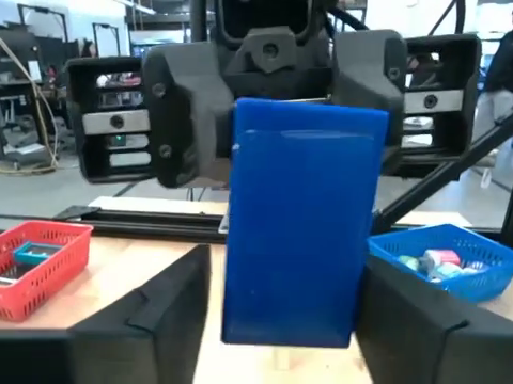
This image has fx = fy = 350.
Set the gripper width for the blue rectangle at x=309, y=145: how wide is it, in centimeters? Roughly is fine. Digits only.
3
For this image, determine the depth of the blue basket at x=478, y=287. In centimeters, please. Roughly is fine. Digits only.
39
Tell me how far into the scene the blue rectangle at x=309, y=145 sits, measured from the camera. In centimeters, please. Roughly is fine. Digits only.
8
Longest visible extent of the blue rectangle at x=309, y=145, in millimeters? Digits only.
59
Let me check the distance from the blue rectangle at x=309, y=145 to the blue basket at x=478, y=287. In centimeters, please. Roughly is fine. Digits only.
41
